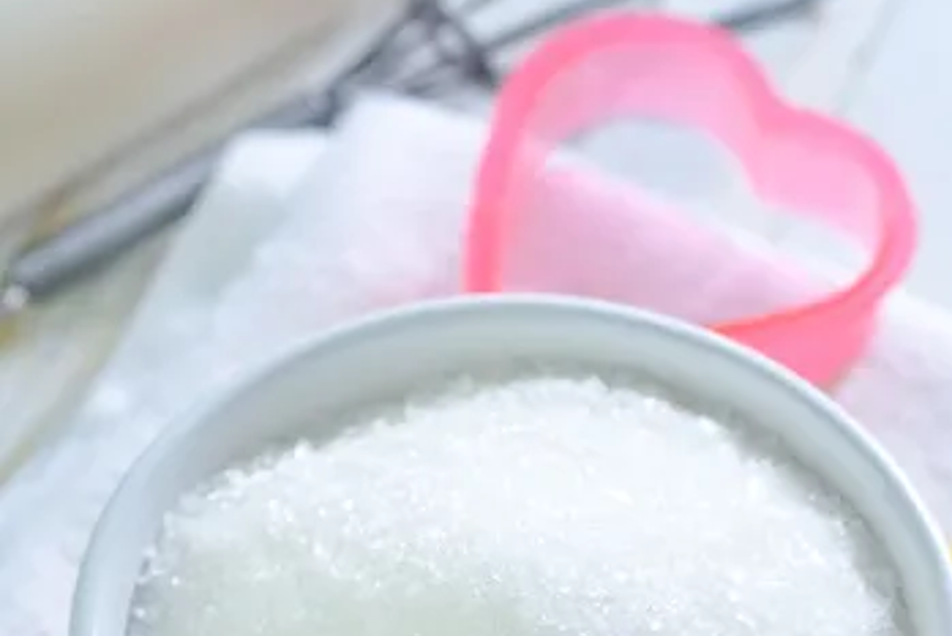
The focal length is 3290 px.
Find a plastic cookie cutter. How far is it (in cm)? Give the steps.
Location: (721, 113)
Edges: (497, 107), (906, 255)
Size in the image = √((906 − 497)² + (255 − 107)²) = 435 px
Physical size ≈ 6.7 cm
Depth = focal length × physical size ÷ size in the image = 3290 × 6.7 ÷ 435 = 50.7 cm
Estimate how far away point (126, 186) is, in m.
0.571
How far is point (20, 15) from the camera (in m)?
0.549
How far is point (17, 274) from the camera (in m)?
0.540
